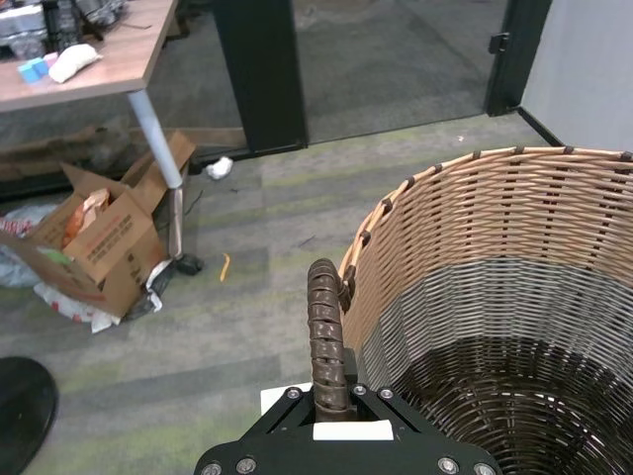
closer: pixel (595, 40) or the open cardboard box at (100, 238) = open cardboard box at (100, 238)
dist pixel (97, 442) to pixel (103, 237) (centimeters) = 57.5
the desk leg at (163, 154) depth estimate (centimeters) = 138.0
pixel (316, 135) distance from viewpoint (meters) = 1.899
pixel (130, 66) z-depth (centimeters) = 90.4
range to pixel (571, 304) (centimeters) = 32.4
